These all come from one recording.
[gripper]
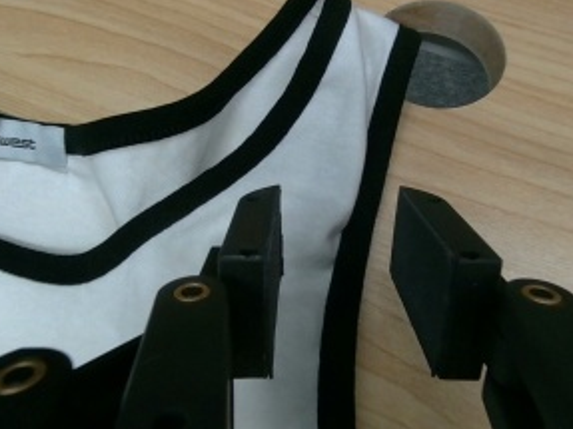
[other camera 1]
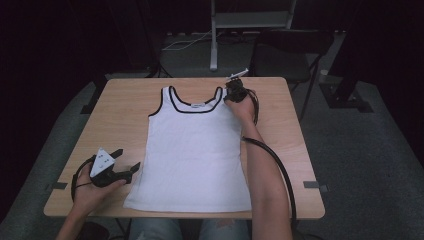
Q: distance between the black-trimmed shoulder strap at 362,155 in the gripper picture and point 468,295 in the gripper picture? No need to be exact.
Around 0.08m, point to point.

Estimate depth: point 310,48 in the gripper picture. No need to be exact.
It's about 0.16m away.

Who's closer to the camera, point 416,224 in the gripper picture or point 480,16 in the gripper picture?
Going with point 416,224 in the gripper picture.

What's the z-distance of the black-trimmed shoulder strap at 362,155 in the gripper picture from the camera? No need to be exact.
0.14m or so.

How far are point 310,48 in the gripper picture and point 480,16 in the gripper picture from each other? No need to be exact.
I'd say 0.07m.

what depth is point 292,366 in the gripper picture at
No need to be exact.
It's about 0.12m away.

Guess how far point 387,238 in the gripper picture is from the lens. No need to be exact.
Depth: 0.13m.

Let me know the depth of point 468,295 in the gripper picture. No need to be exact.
I'd say 0.07m.

